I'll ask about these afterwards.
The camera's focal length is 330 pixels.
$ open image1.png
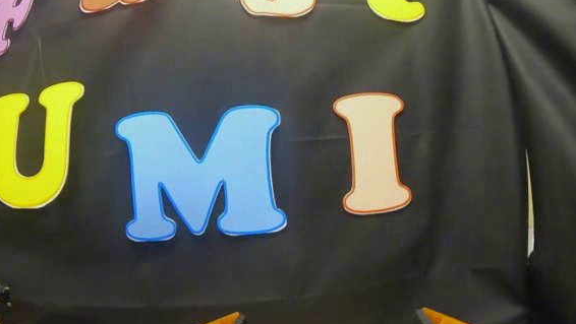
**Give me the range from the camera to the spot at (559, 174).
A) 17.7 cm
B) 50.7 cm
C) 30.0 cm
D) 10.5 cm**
B) 50.7 cm

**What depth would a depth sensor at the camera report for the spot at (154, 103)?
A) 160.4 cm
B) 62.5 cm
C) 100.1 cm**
B) 62.5 cm

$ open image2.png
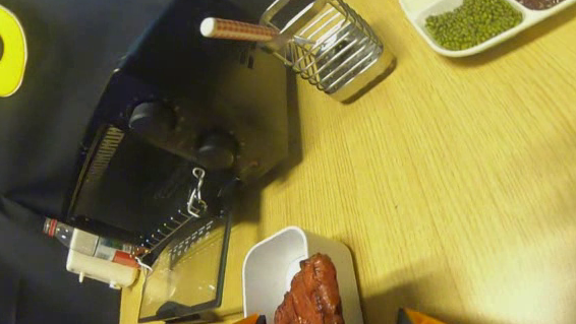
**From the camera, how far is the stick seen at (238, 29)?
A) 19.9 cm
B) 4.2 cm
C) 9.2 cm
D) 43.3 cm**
A) 19.9 cm

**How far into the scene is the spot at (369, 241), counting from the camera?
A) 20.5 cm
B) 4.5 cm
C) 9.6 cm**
A) 20.5 cm

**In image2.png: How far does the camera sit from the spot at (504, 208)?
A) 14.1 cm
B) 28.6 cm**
A) 14.1 cm

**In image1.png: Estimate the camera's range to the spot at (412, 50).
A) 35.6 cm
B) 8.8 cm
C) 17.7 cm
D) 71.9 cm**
D) 71.9 cm

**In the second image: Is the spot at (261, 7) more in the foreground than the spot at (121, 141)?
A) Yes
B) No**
B) No

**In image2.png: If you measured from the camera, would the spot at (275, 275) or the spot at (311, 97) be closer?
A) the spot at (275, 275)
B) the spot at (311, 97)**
A) the spot at (275, 275)

